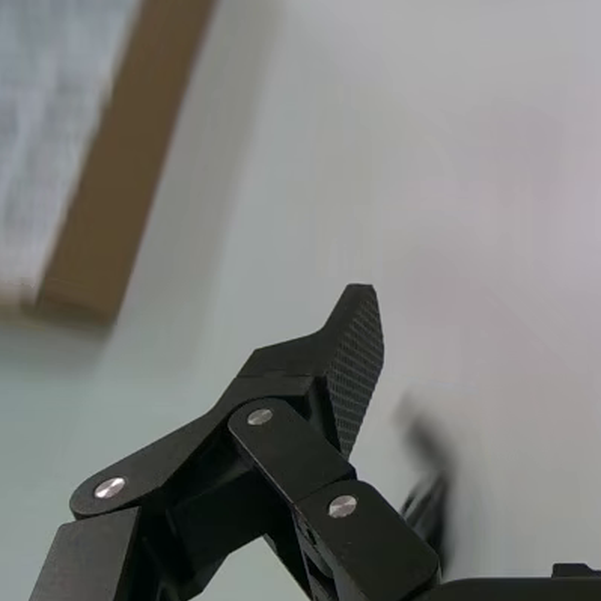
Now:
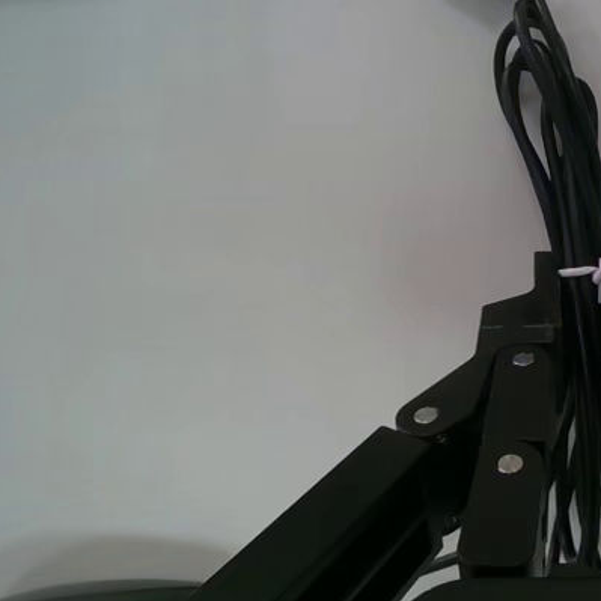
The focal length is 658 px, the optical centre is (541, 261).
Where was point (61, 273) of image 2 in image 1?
[7, 529]
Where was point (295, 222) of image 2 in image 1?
hidden
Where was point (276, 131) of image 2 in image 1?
hidden
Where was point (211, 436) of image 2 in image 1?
out of view
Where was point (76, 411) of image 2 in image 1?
out of view
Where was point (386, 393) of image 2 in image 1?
out of view
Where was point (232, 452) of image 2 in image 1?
out of view
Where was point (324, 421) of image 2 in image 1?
out of view
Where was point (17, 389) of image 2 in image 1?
out of view
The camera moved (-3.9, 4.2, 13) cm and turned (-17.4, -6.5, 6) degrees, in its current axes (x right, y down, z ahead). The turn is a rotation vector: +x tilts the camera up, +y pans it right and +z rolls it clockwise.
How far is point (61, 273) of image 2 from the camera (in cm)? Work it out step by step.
Same point in image 1: (7, 529)
Lens distortion: too large to triangulate
Depth ≈ 20.4 cm
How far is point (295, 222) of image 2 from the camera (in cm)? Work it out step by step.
Same point in image 1: hidden, so can't triangulate
Depth ≈ 18.7 cm
